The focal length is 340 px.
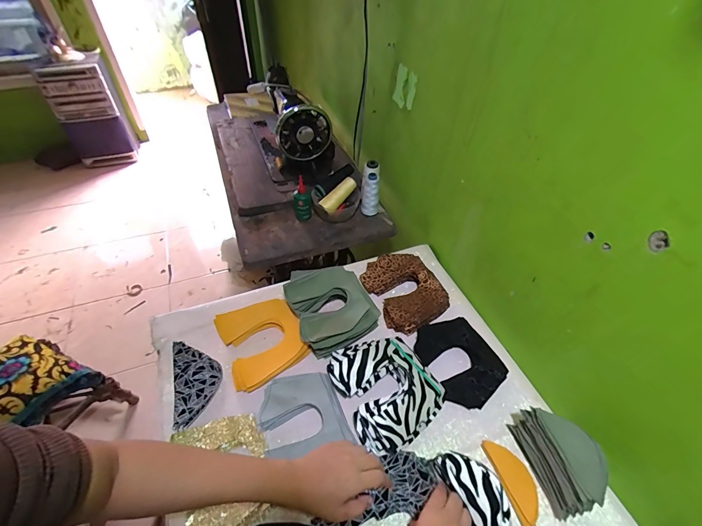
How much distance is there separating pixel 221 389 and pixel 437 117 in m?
0.656

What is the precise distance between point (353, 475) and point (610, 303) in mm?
390

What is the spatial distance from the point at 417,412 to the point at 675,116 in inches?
18.34

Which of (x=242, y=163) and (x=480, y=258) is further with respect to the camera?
(x=242, y=163)

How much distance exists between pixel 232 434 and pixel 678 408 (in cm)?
58.3

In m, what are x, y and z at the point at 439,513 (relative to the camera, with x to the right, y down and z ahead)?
(0.108, 0.305, 0.418)

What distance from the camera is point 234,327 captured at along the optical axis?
2.101 feet

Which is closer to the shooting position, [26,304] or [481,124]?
[481,124]

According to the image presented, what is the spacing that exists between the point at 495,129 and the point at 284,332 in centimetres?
51.4

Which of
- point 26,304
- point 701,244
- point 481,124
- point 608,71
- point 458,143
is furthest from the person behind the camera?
point 26,304

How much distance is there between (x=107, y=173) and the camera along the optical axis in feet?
6.909

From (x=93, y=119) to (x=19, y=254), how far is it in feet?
2.871

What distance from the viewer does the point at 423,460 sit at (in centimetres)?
51.5

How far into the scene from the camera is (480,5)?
51.1cm

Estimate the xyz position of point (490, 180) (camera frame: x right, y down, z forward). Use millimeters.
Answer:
(241, -143, 593)

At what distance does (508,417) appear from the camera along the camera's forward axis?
568mm

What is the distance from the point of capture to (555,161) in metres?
0.460

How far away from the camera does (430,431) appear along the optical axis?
21.58 inches

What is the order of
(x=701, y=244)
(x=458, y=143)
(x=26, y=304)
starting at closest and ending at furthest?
1. (x=701, y=244)
2. (x=458, y=143)
3. (x=26, y=304)

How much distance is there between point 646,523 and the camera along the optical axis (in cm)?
43.2

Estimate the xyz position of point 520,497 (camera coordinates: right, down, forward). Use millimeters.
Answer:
(239, 331, 484)

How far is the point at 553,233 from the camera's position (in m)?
0.493

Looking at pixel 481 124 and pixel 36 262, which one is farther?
pixel 36 262
